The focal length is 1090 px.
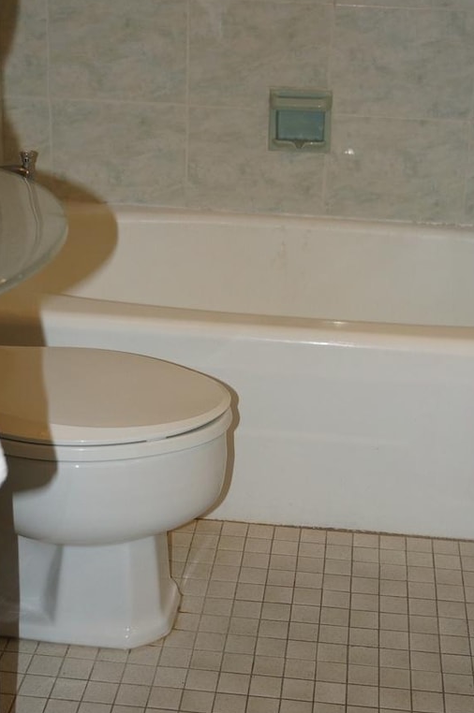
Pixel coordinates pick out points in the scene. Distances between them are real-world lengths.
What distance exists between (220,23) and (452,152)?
2.07 feet

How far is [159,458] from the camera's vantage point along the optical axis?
64.3 inches

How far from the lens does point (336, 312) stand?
2.69 meters

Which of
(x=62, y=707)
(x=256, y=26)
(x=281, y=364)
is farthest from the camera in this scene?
(x=256, y=26)

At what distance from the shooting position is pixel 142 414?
5.41 feet

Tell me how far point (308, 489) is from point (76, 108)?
3.74 feet

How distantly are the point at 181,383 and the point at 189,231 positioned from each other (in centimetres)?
96

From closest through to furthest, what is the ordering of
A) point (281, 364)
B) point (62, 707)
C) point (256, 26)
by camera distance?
point (62, 707) → point (281, 364) → point (256, 26)

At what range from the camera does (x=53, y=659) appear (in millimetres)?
1814

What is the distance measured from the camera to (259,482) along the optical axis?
2163mm

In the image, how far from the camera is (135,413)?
165 centimetres

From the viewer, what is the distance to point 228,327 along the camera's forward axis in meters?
2.03

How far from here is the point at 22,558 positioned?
6.08ft

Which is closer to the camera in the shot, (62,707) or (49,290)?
(62,707)

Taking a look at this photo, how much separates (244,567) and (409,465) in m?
0.37

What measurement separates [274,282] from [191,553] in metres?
0.84

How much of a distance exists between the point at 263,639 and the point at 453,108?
1.36 meters

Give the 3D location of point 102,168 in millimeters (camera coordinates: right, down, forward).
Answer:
(-335, -468, 2713)

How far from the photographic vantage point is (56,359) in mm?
1823

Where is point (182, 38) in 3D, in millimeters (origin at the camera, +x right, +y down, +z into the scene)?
(-130, -754, 2566)

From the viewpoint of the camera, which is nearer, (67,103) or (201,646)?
(201,646)

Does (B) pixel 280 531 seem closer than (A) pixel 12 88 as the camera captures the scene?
Yes

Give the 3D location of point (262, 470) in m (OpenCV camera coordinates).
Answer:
(0.05, 0.22, 2.15)
